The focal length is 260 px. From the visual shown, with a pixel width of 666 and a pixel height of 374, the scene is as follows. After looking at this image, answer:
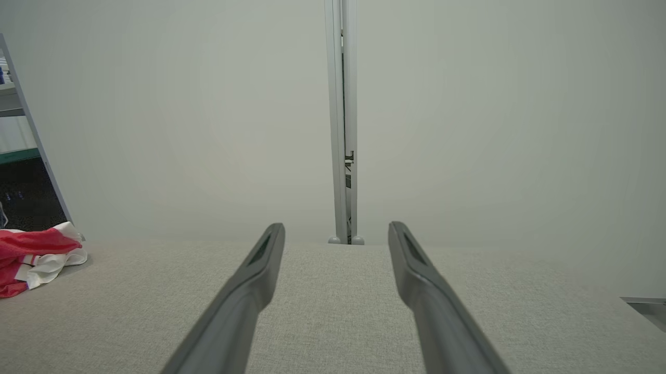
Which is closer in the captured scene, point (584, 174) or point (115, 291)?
point (115, 291)

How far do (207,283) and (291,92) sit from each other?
505 millimetres

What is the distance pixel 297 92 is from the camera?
0.68 meters

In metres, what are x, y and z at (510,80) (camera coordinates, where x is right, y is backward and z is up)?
(0.427, -0.601, 0.251)

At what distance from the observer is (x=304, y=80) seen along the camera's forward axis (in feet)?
2.20

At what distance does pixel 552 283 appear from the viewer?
0.36 metres

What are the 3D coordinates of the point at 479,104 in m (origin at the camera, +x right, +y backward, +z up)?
(0.366, -0.627, 0.200)

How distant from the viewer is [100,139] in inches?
31.25

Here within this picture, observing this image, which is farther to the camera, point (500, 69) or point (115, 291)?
point (500, 69)

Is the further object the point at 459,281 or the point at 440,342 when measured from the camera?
the point at 459,281

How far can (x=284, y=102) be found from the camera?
69.3 centimetres

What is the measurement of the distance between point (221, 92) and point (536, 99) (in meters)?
0.80

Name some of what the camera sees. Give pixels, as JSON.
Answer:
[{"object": "garment", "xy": [36, 257]}]

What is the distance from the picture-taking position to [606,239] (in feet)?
2.17

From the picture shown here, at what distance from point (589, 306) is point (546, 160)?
447 millimetres

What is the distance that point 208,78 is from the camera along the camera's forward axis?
0.70 meters

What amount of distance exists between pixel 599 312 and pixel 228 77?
0.85 m

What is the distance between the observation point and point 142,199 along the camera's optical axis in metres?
0.84
